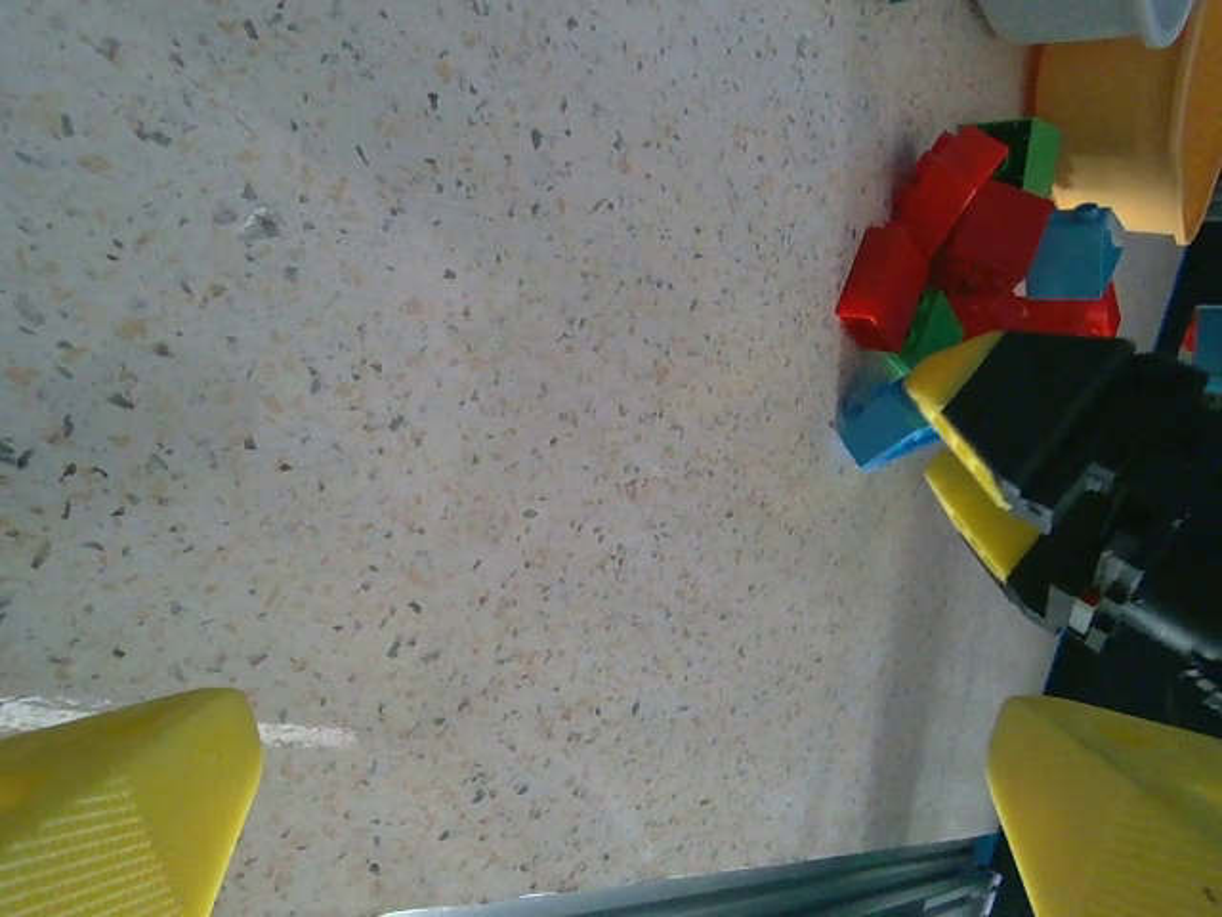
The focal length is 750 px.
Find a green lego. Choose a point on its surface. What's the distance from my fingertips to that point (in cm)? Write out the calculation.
Where the fingertips would meet: pixel (620, 730), depth ≈ 9.3 cm
Green lego: pixel (1033, 142), depth ≈ 31.3 cm
Forward = object depth - fingertip depth = 31.3 - 9.3 = 22.0 cm
Right of the fingertips ≈ 17.9 cm
Down from the fingertips ≈ -16.8 cm
Total distance = sqrt(forward^2 + right^2 + down^2) = sqrt(22.0^2 + 17.9^2 + (-16.8)^2) = 33.0 cm
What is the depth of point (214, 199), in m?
0.130
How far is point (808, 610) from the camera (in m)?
0.319
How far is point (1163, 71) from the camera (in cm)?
32.1
